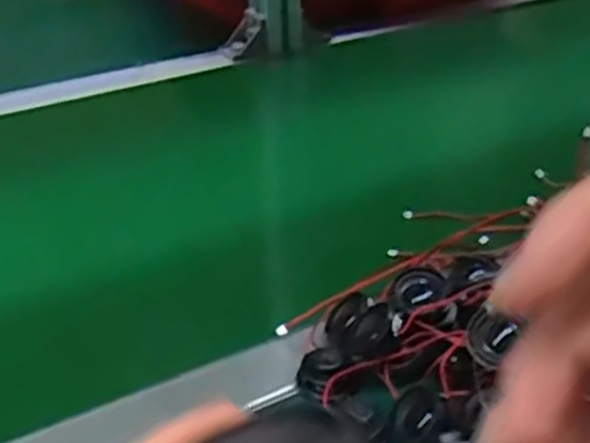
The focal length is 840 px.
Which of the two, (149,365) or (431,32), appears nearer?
(431,32)

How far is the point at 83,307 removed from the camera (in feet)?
3.68

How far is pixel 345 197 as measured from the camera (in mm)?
1015

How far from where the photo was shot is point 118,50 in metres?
1.08

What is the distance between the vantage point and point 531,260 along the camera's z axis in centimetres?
13.3

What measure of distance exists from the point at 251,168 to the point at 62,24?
31.8cm

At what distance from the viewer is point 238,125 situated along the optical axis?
941 mm

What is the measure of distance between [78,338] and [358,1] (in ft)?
1.89

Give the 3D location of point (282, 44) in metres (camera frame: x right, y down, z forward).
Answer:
(-0.012, -0.179, 0.851)

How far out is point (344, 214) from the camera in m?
1.02

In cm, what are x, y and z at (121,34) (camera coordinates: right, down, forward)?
(-22.2, -23.9, 107.5)

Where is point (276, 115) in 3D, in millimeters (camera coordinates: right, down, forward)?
(-21, -118, 933)

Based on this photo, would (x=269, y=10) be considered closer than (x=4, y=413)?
Yes

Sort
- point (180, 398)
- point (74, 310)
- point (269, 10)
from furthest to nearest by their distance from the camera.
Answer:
1. point (74, 310)
2. point (269, 10)
3. point (180, 398)

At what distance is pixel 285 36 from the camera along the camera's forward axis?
851 mm

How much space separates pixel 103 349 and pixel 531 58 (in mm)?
679

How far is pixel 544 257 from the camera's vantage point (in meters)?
0.13

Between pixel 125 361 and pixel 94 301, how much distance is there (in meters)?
0.10

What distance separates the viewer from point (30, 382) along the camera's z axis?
1.15m

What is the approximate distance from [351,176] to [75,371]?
18.71 inches

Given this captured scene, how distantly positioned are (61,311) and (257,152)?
370 mm

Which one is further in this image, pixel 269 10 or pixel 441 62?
pixel 441 62

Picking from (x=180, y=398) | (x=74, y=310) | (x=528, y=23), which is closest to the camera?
(x=180, y=398)
